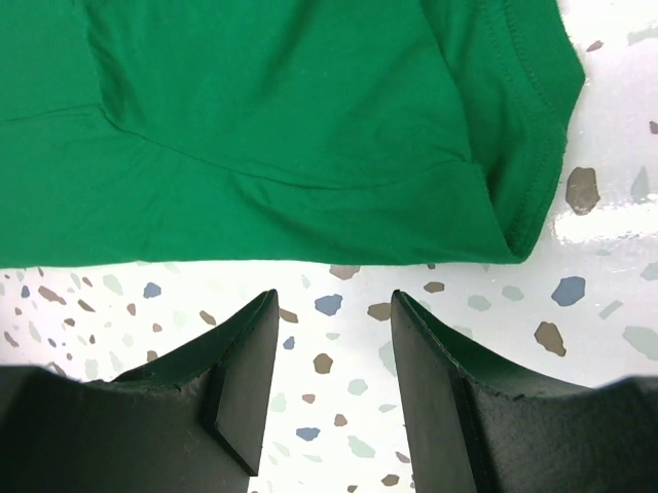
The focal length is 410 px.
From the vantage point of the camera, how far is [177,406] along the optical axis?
57 millimetres

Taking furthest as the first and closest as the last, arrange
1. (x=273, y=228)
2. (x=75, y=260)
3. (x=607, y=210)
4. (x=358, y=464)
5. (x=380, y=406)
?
(x=75, y=260)
(x=358, y=464)
(x=380, y=406)
(x=273, y=228)
(x=607, y=210)

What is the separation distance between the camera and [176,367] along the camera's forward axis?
0.079 meters

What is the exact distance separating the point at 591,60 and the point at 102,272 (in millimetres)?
317

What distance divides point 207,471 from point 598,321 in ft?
0.588

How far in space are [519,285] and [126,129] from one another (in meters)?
0.232

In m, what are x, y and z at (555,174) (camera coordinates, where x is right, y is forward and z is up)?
(0.087, 0.160, 0.032)

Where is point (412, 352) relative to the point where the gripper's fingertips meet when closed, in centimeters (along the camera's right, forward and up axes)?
(2.2, -4.1, -0.9)

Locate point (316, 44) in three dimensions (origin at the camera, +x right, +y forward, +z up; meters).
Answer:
(-0.010, 0.183, 0.095)

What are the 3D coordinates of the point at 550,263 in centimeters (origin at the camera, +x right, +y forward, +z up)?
(9.6, 18.0, -0.5)

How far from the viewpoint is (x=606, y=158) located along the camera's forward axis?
160mm

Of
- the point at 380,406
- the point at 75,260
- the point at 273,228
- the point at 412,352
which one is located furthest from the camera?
the point at 75,260

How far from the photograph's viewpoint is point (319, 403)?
25.9 cm

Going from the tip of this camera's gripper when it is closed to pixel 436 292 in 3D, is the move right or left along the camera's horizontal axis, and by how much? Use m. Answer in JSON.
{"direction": "right", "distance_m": 0.052}

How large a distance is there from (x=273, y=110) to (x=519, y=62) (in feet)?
0.365

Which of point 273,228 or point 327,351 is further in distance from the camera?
point 327,351

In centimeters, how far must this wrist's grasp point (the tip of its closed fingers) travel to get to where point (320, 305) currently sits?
8.6

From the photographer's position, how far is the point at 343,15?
0.574 ft

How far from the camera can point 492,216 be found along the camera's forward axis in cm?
15.8

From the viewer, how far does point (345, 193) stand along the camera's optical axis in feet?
0.649

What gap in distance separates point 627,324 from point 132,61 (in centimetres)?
28.4

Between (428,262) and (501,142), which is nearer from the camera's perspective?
(501,142)

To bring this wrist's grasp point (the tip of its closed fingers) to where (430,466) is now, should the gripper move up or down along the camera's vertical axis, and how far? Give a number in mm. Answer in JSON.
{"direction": "down", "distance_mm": 30}

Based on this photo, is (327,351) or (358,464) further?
(358,464)

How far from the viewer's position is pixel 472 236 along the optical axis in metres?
0.167

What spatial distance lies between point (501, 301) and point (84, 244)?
0.895ft

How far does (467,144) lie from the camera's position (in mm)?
161
